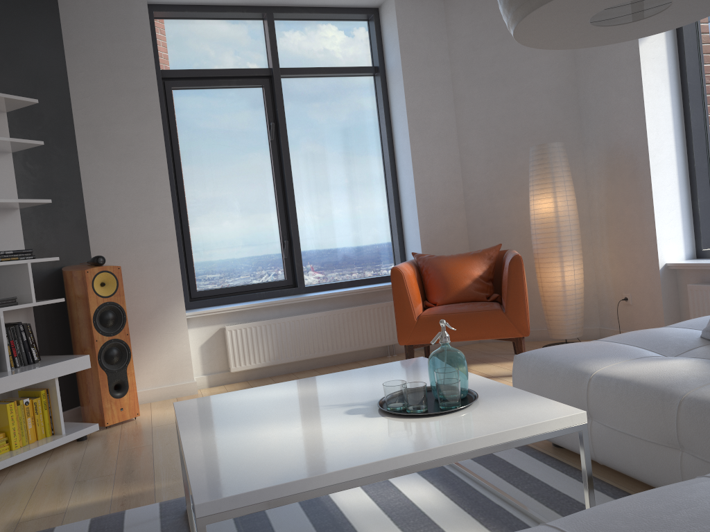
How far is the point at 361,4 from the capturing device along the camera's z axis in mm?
5262

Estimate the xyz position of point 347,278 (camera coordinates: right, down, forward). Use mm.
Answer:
(-70, 113, 5428)

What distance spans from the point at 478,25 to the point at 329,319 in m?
2.72

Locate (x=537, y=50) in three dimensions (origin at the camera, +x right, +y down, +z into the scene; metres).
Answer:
(1.46, -1.73, 4.91)

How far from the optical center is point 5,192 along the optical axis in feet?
12.4

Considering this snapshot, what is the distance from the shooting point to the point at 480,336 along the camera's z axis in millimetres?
4029

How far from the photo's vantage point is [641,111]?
424cm

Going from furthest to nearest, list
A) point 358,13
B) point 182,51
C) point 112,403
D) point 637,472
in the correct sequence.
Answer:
point 358,13 → point 182,51 → point 112,403 → point 637,472

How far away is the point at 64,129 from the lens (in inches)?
166

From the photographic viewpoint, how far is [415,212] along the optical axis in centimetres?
517

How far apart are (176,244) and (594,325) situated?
10.9ft

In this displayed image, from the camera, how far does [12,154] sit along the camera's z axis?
12.6ft

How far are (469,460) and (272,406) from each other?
95 cm

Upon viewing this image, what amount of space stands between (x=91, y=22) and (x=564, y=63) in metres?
3.54

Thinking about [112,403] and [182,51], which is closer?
[112,403]

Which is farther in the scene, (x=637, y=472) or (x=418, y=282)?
(x=418, y=282)

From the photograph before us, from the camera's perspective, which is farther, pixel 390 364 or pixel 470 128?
pixel 470 128

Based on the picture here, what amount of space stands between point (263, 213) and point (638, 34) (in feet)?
12.7

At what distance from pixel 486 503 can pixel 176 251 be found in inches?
121

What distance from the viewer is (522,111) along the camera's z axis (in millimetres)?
5004

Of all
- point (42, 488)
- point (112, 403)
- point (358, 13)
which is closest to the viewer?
point (42, 488)

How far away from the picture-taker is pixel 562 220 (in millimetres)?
4452

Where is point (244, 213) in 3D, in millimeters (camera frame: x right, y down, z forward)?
(-923, -443, 5133)
